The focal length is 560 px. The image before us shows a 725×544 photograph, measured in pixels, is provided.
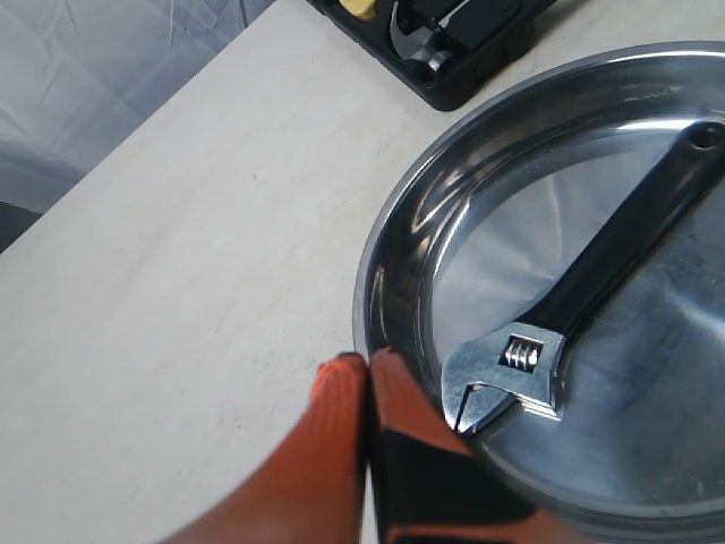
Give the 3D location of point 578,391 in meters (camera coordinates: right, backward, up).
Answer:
(0.092, -0.238, -0.061)

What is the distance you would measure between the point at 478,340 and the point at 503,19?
20.8 cm

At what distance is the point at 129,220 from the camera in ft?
1.688

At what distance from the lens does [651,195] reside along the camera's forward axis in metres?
0.253

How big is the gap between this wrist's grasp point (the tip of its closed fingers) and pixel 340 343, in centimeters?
19.8

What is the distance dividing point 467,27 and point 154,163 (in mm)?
336

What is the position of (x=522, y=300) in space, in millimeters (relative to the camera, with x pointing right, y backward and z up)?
(79, -273, -26)

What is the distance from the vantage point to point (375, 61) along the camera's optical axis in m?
0.459

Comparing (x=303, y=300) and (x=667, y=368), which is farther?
(x=303, y=300)

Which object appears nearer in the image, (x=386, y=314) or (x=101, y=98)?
(x=386, y=314)

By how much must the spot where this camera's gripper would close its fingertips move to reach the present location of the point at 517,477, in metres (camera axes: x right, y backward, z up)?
(0.062, -0.108, -0.061)

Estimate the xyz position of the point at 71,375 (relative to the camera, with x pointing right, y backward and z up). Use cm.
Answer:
(-21.8, -42.6, -9.7)

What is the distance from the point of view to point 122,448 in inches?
14.01

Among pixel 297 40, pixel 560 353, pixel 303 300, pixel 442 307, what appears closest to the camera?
pixel 560 353

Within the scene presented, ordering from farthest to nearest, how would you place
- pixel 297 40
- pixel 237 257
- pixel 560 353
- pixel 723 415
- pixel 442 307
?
pixel 297 40 > pixel 237 257 > pixel 442 307 > pixel 560 353 > pixel 723 415

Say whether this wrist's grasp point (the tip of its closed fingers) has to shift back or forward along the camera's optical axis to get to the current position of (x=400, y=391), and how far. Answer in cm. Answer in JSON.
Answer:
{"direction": "back", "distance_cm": 2.4}

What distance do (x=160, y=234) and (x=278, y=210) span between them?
5.01 inches

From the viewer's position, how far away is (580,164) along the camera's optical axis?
0.298 metres

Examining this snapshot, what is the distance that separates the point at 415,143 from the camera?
0.379 metres

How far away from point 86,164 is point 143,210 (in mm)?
246

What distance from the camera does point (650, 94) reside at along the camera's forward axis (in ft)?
0.905

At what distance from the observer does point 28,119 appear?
0.643 meters

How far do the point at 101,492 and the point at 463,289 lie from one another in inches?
9.94

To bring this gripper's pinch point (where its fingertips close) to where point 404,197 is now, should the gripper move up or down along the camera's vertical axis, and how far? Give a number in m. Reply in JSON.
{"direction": "up", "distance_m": 0.058}

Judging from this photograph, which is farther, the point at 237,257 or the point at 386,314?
the point at 237,257

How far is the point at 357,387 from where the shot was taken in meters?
0.098

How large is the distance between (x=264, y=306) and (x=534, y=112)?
0.201 metres
